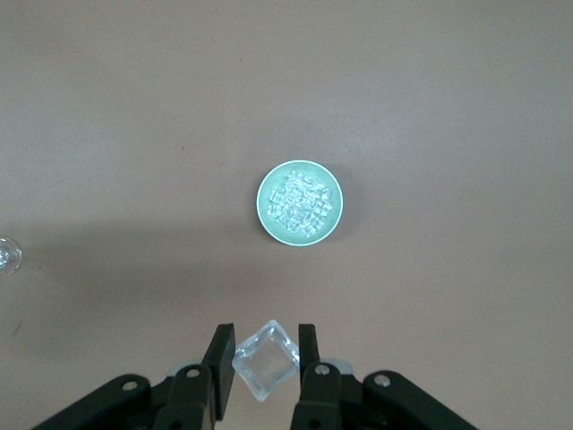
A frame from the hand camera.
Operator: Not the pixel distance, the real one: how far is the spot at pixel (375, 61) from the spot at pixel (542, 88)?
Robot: 0.276m
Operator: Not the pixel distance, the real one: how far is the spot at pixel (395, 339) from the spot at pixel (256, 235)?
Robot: 0.311m
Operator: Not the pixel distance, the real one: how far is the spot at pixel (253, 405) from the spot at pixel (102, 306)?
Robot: 0.332m
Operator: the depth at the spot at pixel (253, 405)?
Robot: 0.642m
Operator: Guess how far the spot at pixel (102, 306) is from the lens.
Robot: 0.625m
